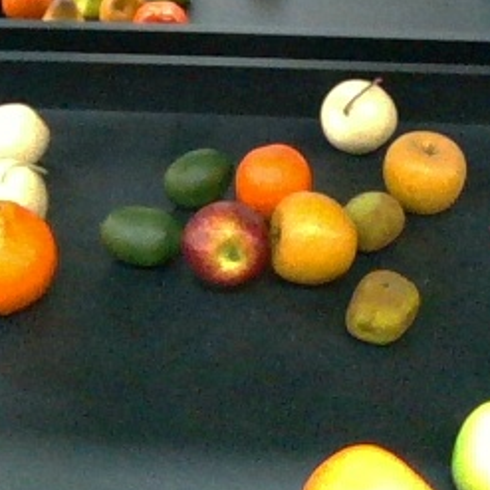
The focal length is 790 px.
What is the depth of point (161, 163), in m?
0.958
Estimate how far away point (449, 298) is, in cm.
74.5
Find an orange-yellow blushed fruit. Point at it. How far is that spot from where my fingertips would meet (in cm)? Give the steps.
Where the fingertips would meet: at (296, 321), depth ≈ 10.0 cm
Orange-yellow blushed fruit: at (425, 165), depth ≈ 84.5 cm
Ahead = object depth - fingertip depth = 84.5 - 10.0 = 74.5 cm
Right of the fingertips ≈ 19.6 cm
Down from the fingertips ≈ 0.0 cm
Distance = √(ahead² + right² + down²) = √(74.5² + 19.6² + 0.0²) = 77.0 cm
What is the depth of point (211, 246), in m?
0.726
